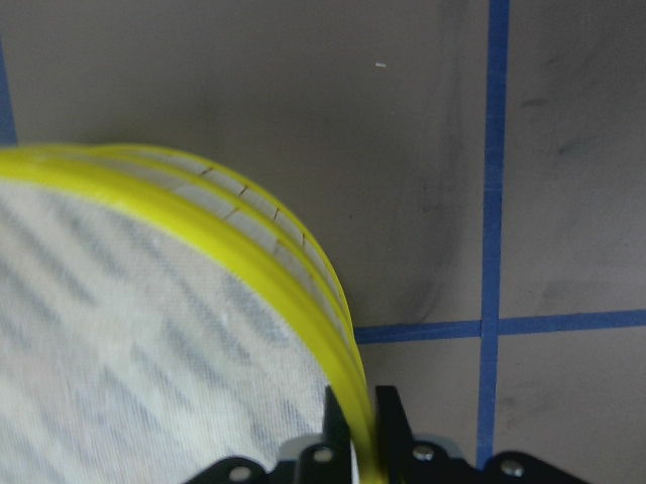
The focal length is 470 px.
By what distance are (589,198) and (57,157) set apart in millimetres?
246

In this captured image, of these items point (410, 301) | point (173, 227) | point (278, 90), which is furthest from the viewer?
point (410, 301)

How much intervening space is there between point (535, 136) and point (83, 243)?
0.219 metres

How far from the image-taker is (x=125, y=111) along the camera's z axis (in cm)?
22.8

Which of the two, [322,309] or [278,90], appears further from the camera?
[278,90]

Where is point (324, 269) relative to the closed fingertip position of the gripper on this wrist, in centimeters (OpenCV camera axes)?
(-1.2, -4.4, 7.8)

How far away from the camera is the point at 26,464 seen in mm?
200

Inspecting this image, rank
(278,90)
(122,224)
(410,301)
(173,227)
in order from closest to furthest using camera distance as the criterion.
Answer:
(173,227), (122,224), (278,90), (410,301)

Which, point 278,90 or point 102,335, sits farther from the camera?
point 278,90

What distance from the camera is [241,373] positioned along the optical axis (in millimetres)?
194

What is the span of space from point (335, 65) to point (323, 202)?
0.067 metres

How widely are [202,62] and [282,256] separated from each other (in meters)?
0.131

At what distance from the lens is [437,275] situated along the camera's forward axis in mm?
253

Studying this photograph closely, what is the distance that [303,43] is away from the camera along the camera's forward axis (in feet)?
0.739

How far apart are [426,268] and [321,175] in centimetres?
7.5

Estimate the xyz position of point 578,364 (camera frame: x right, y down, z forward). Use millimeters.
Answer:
(145, 70, 268)

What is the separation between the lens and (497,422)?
0.273m

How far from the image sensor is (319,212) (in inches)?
9.56

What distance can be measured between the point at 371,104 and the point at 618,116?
12.7 centimetres

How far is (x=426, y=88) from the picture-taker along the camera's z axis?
0.762 ft

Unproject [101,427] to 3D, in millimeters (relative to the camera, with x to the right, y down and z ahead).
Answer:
(-97, 81, 204)

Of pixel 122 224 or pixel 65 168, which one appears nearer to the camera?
pixel 65 168

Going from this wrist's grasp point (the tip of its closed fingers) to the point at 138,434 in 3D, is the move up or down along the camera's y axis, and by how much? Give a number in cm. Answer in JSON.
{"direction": "down", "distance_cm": 2.6}

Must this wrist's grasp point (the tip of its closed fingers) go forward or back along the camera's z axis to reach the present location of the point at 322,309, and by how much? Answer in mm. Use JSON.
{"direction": "back", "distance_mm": 23}

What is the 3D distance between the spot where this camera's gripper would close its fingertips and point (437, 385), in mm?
121

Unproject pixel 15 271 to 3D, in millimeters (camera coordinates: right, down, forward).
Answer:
(-129, 12, 194)

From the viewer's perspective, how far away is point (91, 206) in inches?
7.31
